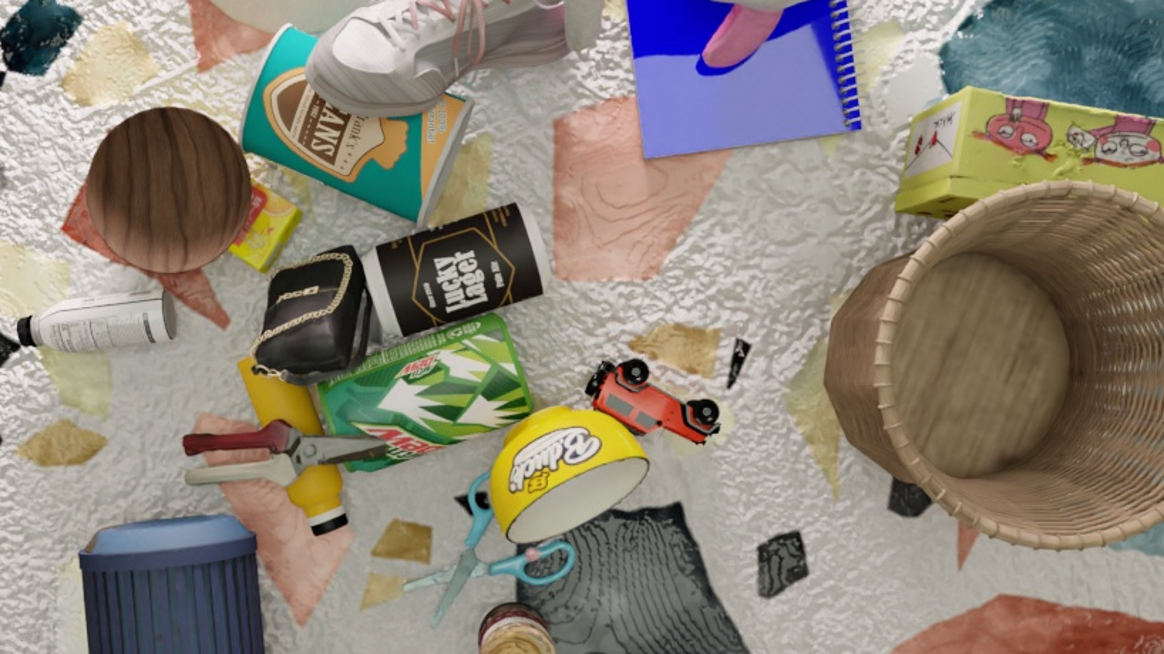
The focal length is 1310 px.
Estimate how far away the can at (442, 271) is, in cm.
96.3
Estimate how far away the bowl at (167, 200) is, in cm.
94.5
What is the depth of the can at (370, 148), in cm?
94.9
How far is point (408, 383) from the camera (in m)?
0.918
